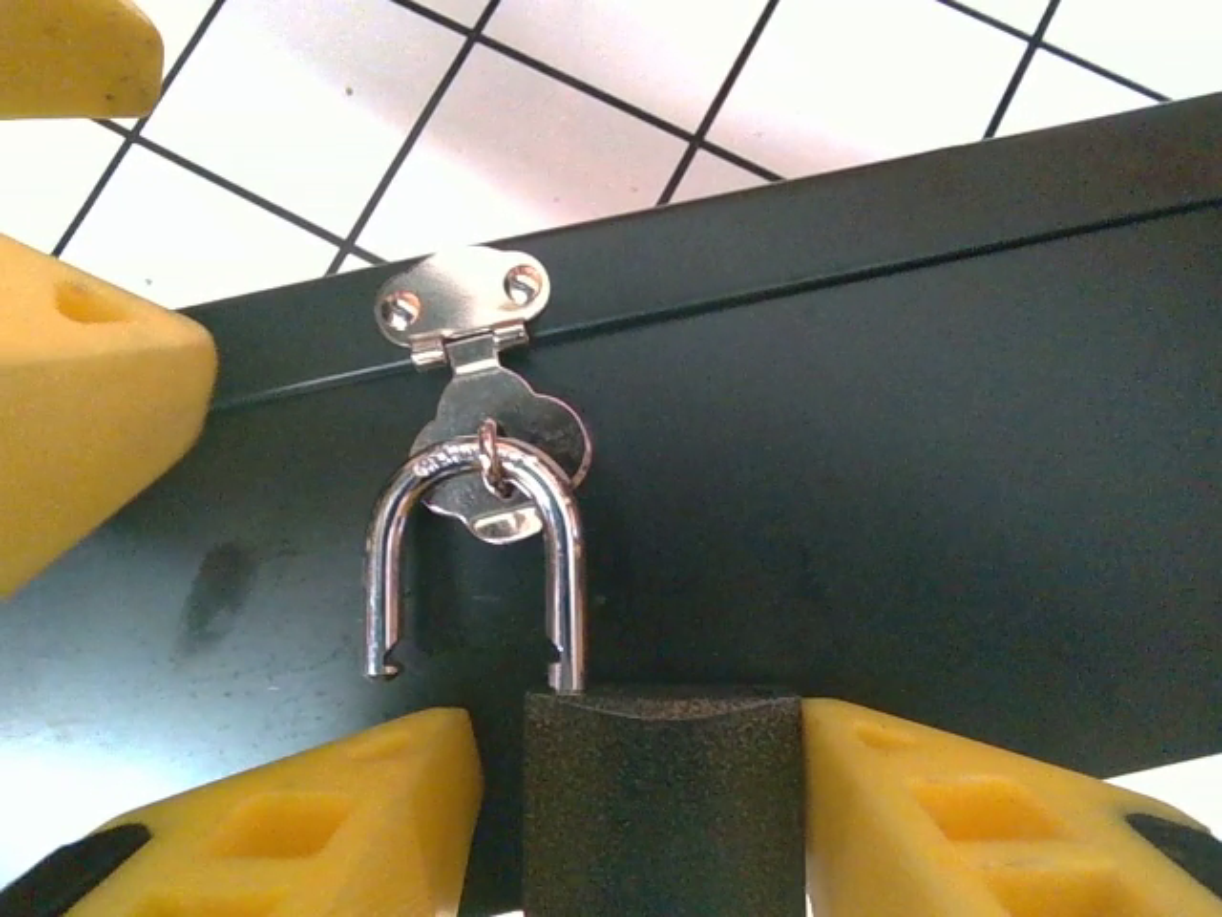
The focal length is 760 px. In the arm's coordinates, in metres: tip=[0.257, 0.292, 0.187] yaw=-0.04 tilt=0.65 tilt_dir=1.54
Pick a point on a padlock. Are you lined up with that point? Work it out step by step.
Padlock: at (661, 803)
Going straight down, the gripper lands at: (627, 745)
Offset right in the image: about 0.004 m
Offset up in the image: about -0.007 m
Image right, in the arm's axes = (cos(yaw), sin(yaw)) = (cos(-0.04), sin(-0.04)) = (0.999, -0.040)
Image up, in the arm's axes = (-sin(yaw), cos(yaw)) = (0.040, 0.999)
Move = offset right * image right + offset up * image up = 0.004 * (0.999, -0.040) + (-0.007) * (0.040, 0.999) = (0.004, -0.007) m
Goal = tip + move = (0.257, 0.292) + (0.004, -0.007) = (0.261, 0.285) m
Length of the move = sqrt(0.004^2 + (-0.007)^2) = 0.008 m
Lined up (within 0.02 m)? 0.008 < 0.02, so yes
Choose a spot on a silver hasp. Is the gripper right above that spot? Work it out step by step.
Silver hasp: at (464, 306)
Going straight down, the gripper lands at: (627, 745)
Offset right in the image: about -0.026 m
Offset up in the image: about 0.066 m
Image right, in the arm's axes = (cos(yaw), sin(yaw)) = (cos(-0.04), sin(-0.04)) = (0.999, -0.040)
Image up, in the arm's axes = (-sin(yaw), cos(yaw)) = (0.040, 0.999)
Move = offset right * image right + offset up * image up = -0.026 * (0.999, -0.040) + 0.066 * (0.040, 0.999) = (-0.023, 0.067) m
Goal = tip + move = (0.257, 0.292) + (-0.023, 0.067) = (0.234, 0.359) m
Length of the move = sqrt((-0.023)^2 + 0.067^2) = 0.071 m
Lined up (within 0.02 m)? 0.071 >= 0.02, so no
